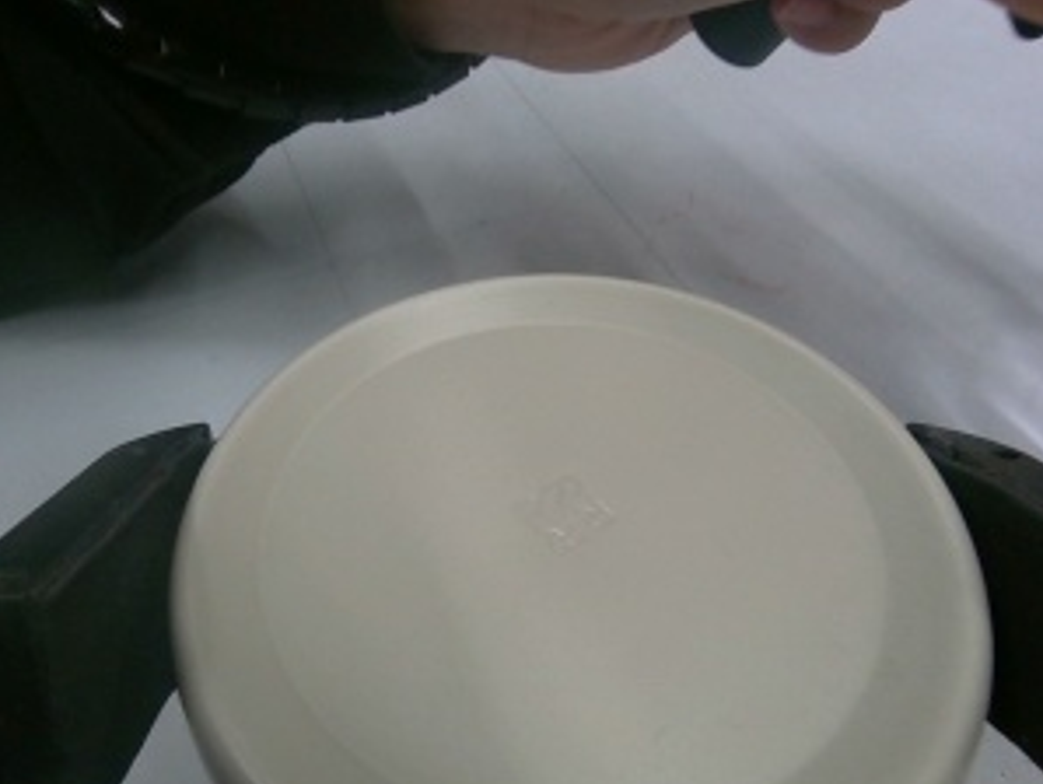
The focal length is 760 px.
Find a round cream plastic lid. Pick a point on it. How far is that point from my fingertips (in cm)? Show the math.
Where the fingertips would meet: pixel (542, 460), depth ≈ 11.2 cm
Round cream plastic lid: pixel (579, 586), depth ≈ 7.0 cm
Forward = object depth − fingertip depth = 7.0 − 11.2 = -4.2 cm
Right of the fingertips ≈ 0.0 cm
Down from the fingertips ≈ 0.9 cm
Straight-line distance = √(forward² + right² + down²) = √((-4.2)² + 0.0² + 0.9²) = 4.3 cm
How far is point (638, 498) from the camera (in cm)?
7.6
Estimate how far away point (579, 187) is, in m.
0.25
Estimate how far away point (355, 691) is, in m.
0.06
